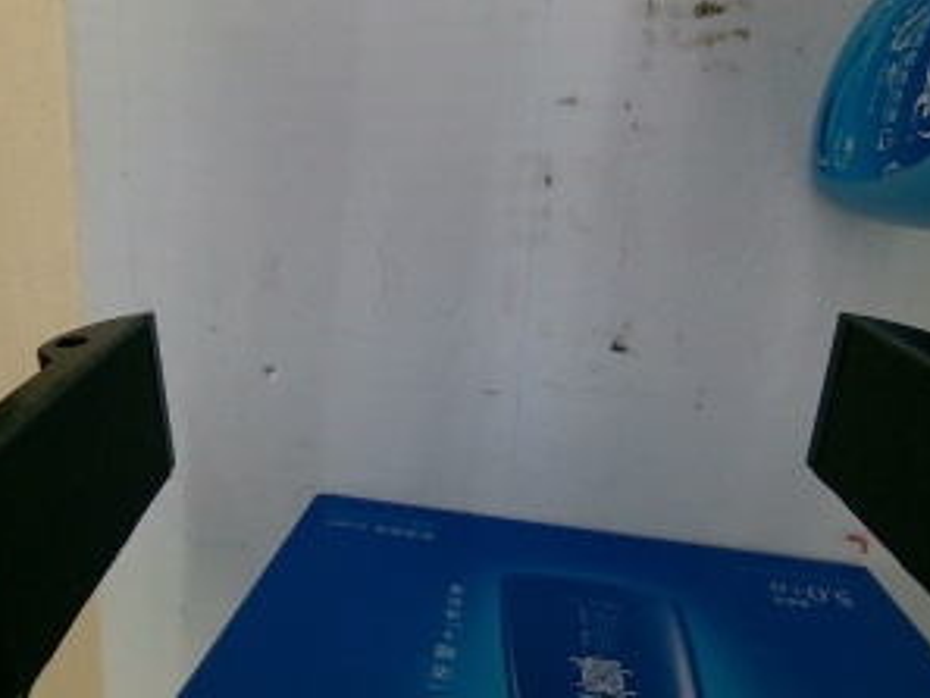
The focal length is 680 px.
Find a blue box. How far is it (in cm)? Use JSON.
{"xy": [418, 602], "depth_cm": 24.3}
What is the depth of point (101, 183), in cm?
30.2
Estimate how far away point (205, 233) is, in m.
0.301
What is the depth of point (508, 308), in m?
0.291
